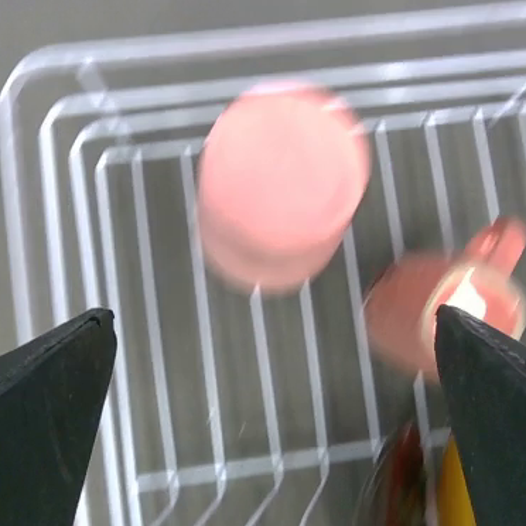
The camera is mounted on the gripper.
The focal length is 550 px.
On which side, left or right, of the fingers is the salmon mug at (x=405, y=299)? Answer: right
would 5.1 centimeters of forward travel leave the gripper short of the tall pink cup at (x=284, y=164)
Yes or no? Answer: yes
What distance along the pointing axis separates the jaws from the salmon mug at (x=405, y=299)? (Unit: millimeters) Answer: 69 millimeters
